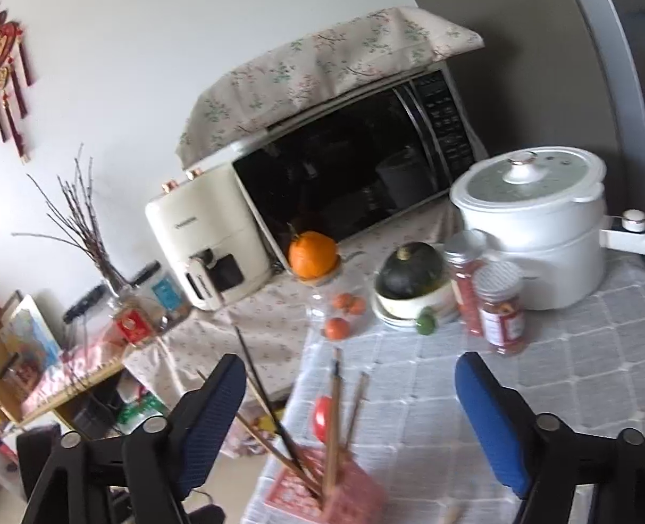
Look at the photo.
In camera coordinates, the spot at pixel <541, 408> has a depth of 279 millimetres.
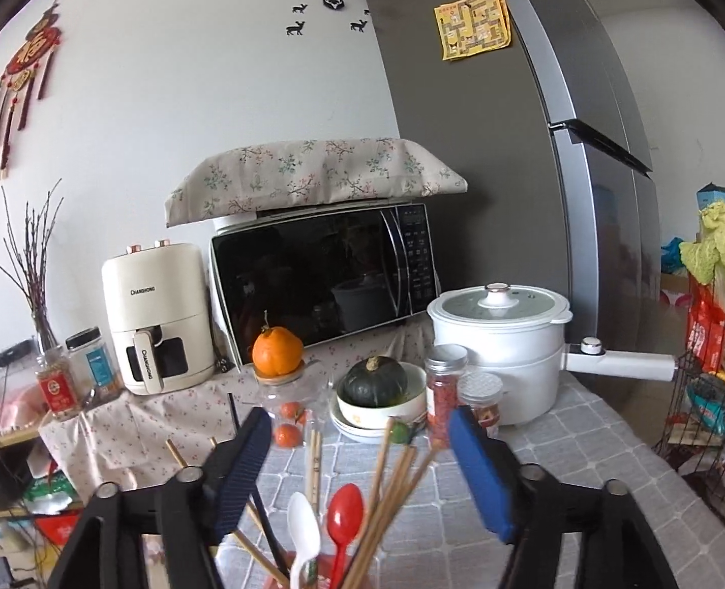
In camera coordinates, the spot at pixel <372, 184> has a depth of 579 millimetres.
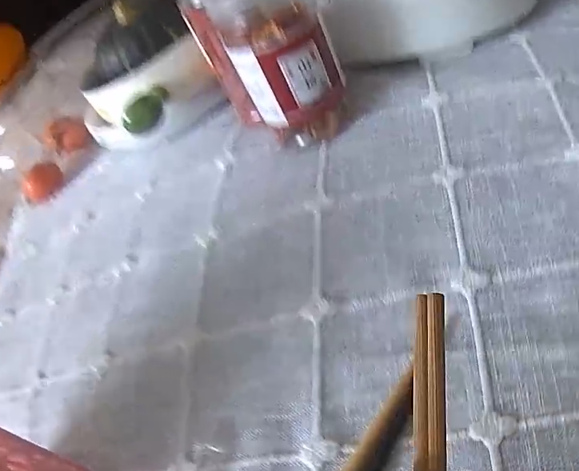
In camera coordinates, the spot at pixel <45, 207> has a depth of 455 millimetres.
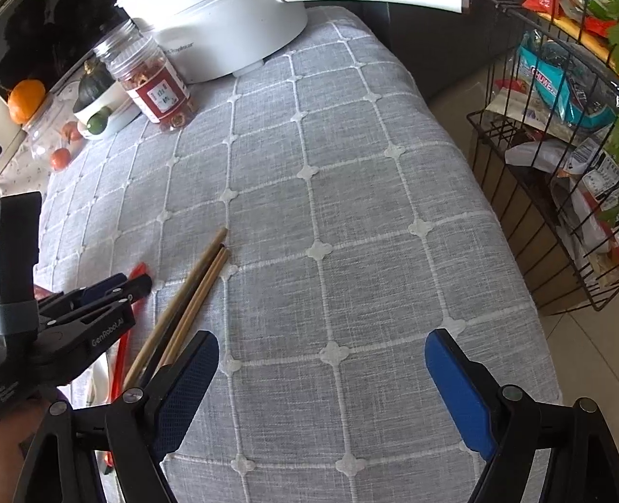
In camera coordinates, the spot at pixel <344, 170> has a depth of 223 millimetres.
